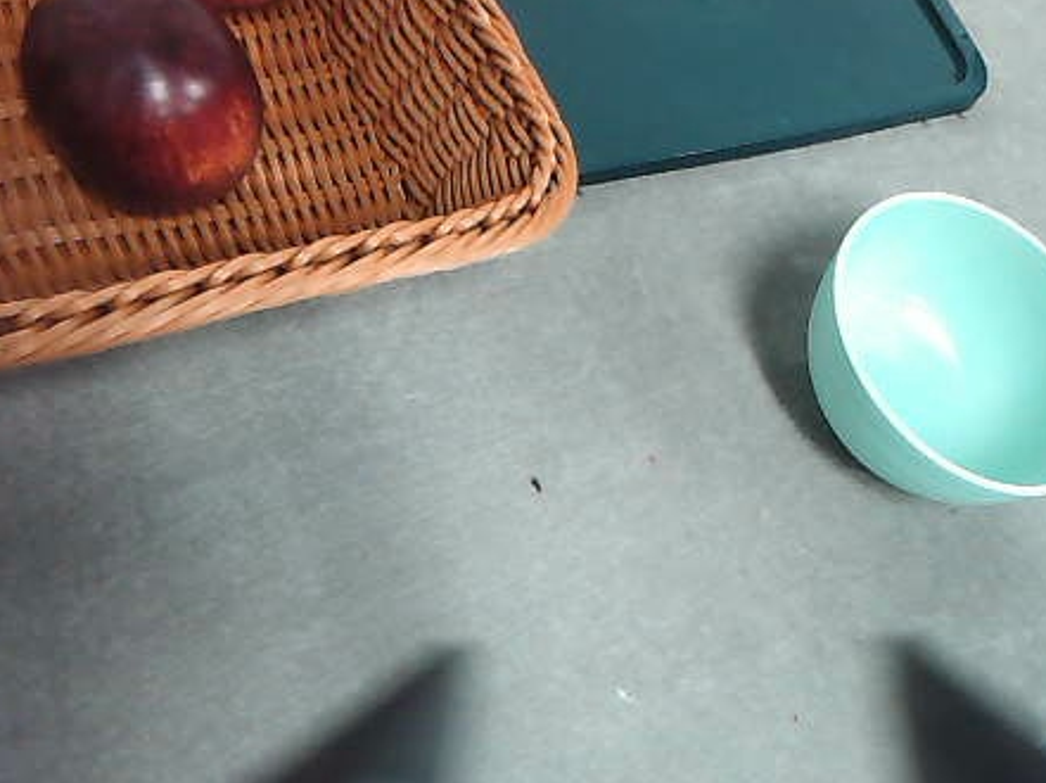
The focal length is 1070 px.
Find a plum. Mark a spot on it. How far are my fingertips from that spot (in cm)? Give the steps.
Where the fingertips would meet: at (688, 668), depth ≈ 12.3 cm
Plum: at (141, 81), depth ≈ 28.1 cm
Ahead = object depth − fingertip depth = 28.1 − 12.3 = 15.8 cm
Right of the fingertips ≈ -14.1 cm
Down from the fingertips ≈ -11.5 cm
Distance = √(ahead² + right² + down²) = √(15.8² + (-14.1)² + (-11.5)²) = 24.1 cm
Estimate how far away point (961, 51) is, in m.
0.53
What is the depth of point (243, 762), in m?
0.28
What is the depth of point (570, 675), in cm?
32.8
